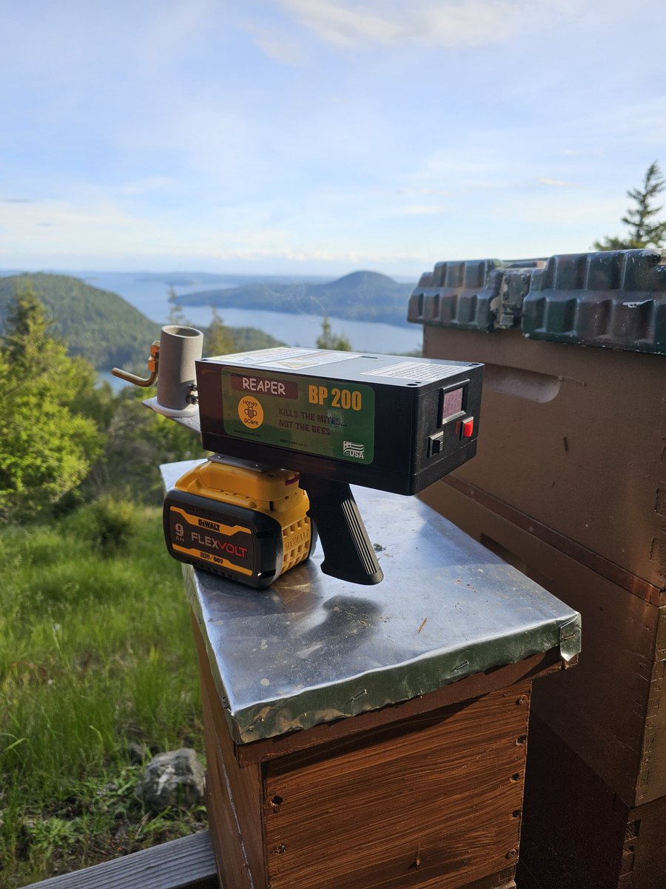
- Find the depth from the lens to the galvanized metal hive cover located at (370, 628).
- 55.0cm.
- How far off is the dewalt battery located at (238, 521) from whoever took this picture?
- 59.1cm.
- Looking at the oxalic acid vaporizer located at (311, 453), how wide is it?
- 29.2cm.
